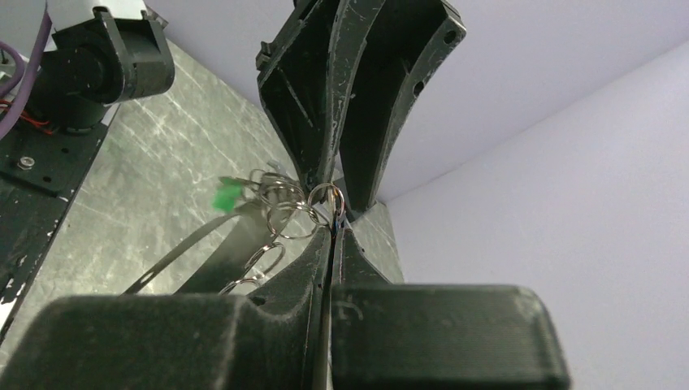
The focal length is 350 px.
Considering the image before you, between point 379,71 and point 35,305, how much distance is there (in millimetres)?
336

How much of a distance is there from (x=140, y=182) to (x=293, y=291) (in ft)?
1.38

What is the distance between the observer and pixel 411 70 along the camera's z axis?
20.1 cm

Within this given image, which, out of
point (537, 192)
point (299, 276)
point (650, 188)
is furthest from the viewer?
point (537, 192)

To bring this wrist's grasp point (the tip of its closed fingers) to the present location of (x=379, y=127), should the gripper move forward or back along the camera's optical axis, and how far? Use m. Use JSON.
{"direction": "forward", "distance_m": 0.060}

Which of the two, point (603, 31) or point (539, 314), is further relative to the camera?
point (603, 31)

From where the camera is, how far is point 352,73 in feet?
0.58

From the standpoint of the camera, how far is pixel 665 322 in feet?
1.84

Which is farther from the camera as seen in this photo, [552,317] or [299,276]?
[552,317]

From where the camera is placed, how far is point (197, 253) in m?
0.44

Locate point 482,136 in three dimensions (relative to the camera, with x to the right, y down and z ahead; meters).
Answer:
(0.332, -0.145, 0.888)

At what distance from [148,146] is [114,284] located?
18.9 centimetres

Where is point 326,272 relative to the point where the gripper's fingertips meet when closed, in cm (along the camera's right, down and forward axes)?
(-0.1, 0.3, -5.3)

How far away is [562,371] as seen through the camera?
29mm

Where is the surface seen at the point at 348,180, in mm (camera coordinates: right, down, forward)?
(-2, -8, 222)

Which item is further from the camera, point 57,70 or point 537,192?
point 537,192

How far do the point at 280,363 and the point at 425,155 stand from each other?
2.968ft

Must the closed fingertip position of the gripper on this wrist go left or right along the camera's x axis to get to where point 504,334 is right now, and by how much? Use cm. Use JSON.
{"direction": "right", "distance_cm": 1.9}

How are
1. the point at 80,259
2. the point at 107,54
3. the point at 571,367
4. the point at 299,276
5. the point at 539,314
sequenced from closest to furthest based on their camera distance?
1. the point at 539,314
2. the point at 299,276
3. the point at 107,54
4. the point at 80,259
5. the point at 571,367

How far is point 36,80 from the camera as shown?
12.88 inches

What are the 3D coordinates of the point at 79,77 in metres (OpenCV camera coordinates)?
(-0.239, -0.102, 0.306)

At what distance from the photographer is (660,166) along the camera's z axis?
26.28 inches

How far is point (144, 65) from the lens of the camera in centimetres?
32.2

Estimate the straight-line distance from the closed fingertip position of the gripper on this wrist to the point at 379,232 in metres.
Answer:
0.77

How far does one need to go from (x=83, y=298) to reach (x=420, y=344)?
0.106 ft

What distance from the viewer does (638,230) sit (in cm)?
64.1

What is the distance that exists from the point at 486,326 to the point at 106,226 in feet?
1.41
